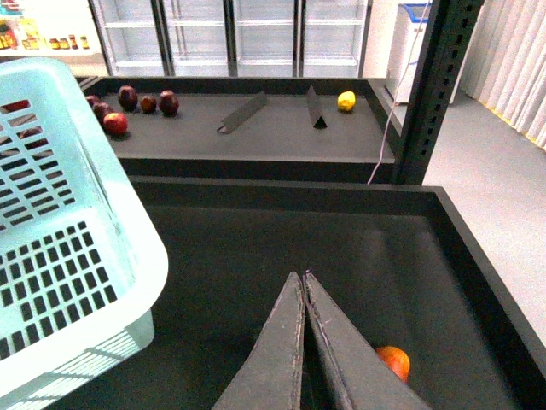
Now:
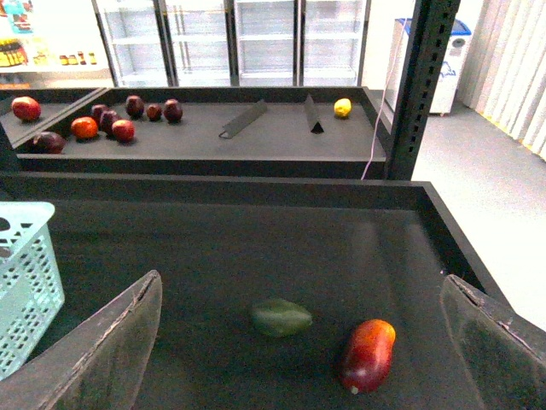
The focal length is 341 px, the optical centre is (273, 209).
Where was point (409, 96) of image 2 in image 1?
[423, 97]
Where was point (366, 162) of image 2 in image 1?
[374, 164]
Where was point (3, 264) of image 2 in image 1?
out of view
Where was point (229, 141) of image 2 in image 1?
[228, 136]
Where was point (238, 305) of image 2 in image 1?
[239, 325]
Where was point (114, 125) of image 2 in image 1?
[106, 119]
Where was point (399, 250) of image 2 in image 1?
[410, 262]
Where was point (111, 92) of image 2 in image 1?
[103, 81]
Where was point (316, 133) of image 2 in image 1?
[318, 129]
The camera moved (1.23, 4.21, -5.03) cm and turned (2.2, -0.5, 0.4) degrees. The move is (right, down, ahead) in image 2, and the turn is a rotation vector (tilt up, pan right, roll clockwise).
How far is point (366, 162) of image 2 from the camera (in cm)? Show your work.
Same point in image 1: (374, 164)
Lens distortion: small
With the camera's turn undone = (374, 164) rotated by (-2.2, 0.5, -0.4) degrees = (377, 176)
Shift in y = 176 - 162 = 14 px
Pixels from centre = 176 - 209 = -33 px
Depth = (focal length * move down - pixels from centre * move ahead) / shift = (341 * 4.21 - (-33) * (-5.03)) / 14 = (1435.61 - 165.99) / 14 = 1269.62 / 14 = 90.7 cm
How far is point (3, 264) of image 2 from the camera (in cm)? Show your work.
Same point in image 1: out of view, so can't triangulate
Depth: about 44.1 cm
